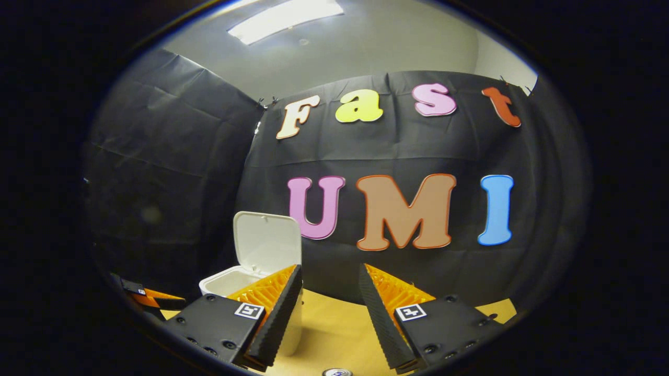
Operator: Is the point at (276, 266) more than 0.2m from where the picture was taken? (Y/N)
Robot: Y
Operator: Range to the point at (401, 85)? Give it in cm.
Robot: 59.8cm
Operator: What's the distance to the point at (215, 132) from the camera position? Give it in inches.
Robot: 28.7in
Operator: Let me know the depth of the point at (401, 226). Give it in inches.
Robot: 21.8in
